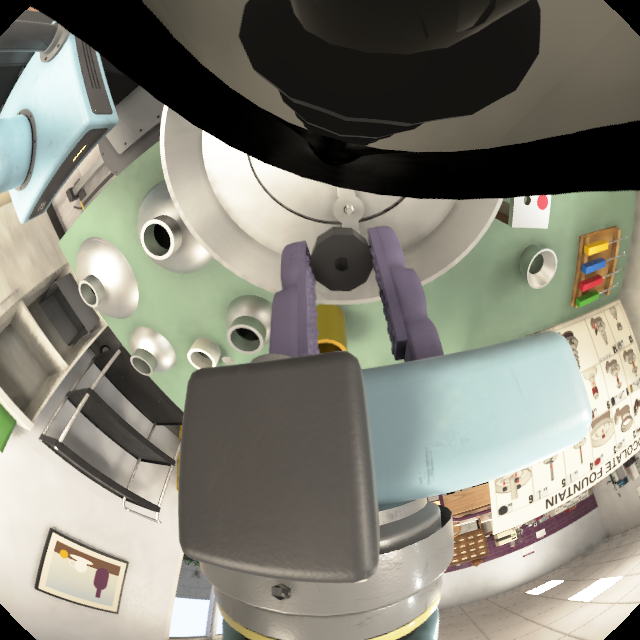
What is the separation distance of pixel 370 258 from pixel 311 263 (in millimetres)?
25

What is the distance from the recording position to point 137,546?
3.393 feet

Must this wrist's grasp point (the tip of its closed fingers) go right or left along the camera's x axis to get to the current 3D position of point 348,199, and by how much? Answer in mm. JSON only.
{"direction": "right", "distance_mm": 24}

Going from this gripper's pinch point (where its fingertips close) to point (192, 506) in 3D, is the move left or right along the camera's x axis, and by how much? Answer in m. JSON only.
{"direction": "left", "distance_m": 0.016}

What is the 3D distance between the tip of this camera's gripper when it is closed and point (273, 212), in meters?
0.085

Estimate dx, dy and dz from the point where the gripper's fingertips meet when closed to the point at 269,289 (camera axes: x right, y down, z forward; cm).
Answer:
(-3.2, 0.9, 6.4)

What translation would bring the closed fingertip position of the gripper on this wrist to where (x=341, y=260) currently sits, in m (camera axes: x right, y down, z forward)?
(0.014, 0.003, 0.003)

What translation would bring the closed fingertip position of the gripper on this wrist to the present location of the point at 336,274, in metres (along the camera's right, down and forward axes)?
(0.011, 0.011, -0.006)

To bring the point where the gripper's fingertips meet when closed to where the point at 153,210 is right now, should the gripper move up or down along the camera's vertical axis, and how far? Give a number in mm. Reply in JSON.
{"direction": "up", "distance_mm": 92}

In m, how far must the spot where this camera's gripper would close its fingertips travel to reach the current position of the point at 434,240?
0.113

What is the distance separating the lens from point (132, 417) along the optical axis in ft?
5.134

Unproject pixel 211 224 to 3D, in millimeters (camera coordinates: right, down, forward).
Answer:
(-78, -68, 165)

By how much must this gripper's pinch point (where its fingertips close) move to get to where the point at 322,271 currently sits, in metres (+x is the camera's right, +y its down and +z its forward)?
(0.005, 0.010, -0.007)

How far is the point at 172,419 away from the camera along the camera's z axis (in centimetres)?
162.4

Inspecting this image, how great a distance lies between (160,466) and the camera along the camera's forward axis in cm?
164.1

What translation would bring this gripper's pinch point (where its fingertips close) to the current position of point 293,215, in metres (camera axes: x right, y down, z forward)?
(-0.016, -0.046, 0.064)

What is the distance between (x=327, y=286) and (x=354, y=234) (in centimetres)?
2.6

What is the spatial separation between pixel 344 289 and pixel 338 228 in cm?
2.7

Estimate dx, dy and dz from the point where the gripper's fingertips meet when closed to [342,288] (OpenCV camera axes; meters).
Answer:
(0.014, 0.017, -0.003)

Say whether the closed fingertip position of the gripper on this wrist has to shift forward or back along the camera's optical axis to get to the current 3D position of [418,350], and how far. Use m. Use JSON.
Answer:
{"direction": "back", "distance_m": 0.045}
